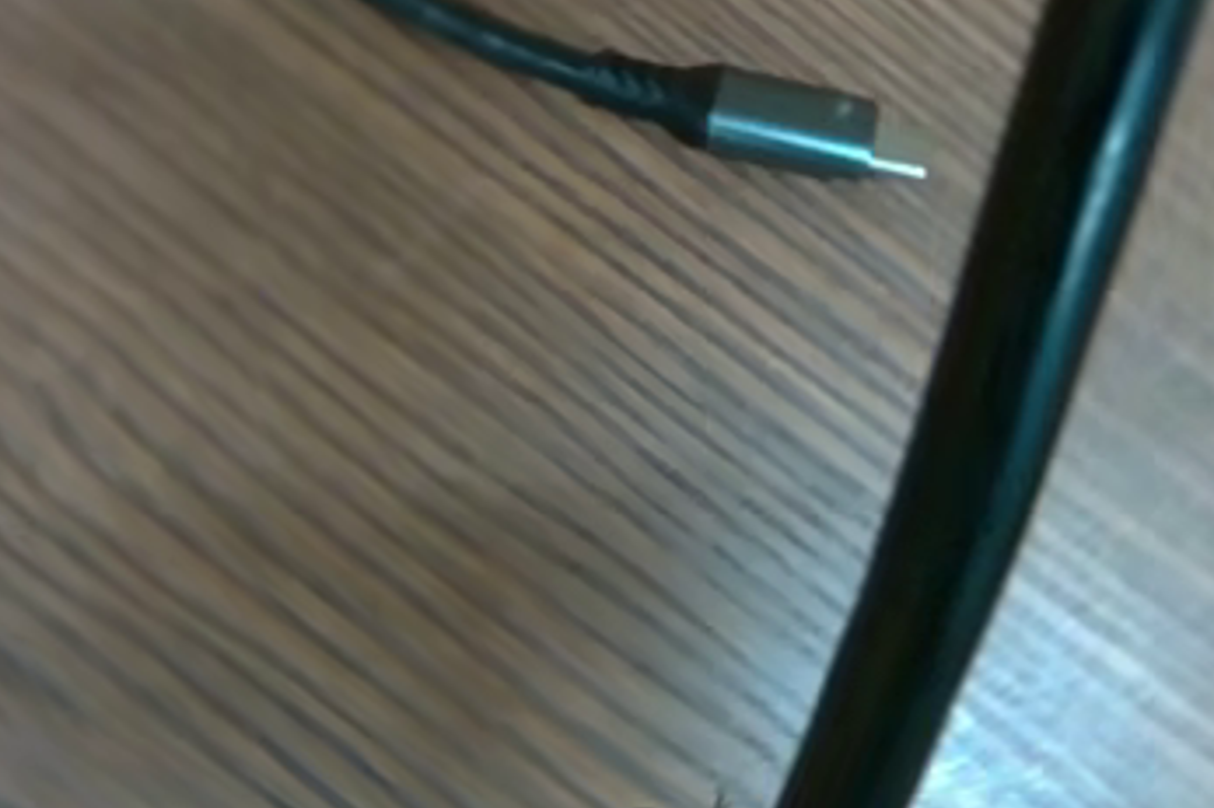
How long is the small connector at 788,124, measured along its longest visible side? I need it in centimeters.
2.9cm
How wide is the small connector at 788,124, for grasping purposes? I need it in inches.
0.5in
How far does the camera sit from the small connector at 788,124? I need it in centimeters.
14.7cm
